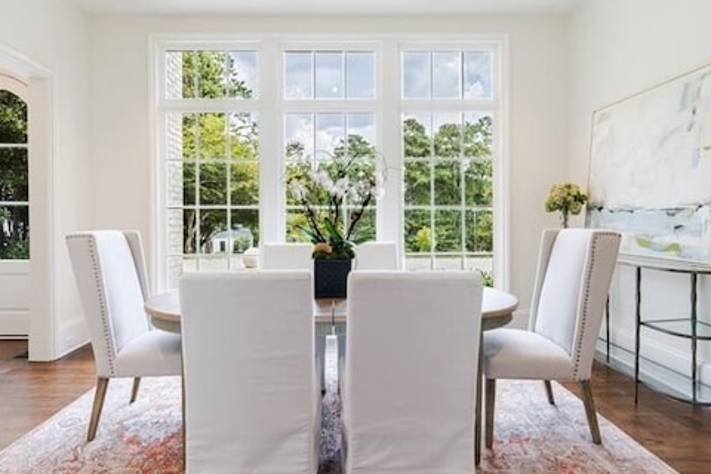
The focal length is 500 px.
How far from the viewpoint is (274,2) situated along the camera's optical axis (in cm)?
413

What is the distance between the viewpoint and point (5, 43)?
3.25 metres

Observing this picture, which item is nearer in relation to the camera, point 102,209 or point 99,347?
point 99,347

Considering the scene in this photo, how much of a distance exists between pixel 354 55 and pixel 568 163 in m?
2.16

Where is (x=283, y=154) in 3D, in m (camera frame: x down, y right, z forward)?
(-0.75, -0.66, 4.53)

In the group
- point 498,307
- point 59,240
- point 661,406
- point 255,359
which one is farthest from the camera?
point 59,240

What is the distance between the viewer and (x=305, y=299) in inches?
63.8

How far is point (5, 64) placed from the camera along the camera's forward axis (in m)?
3.42

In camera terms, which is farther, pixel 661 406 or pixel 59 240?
pixel 59 240

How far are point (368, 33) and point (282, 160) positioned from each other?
4.49 ft

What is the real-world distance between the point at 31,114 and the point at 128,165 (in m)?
0.85

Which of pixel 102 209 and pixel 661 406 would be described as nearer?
pixel 661 406

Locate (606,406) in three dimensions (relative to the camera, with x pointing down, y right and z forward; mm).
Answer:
(962, 1426, 2913)

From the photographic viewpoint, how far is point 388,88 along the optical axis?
14.8 feet

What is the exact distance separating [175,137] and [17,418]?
2642 mm

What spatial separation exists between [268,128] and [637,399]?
345 centimetres

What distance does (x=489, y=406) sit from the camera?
2.36 metres

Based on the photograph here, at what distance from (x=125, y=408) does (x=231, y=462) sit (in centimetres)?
148

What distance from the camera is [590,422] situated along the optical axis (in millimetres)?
2407

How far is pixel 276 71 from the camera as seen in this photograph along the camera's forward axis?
176 inches

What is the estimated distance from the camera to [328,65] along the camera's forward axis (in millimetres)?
4549

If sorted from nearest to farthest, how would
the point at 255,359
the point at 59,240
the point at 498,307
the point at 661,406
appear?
the point at 255,359 < the point at 498,307 < the point at 661,406 < the point at 59,240

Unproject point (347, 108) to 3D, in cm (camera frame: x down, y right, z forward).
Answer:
(-117, -8, 453)
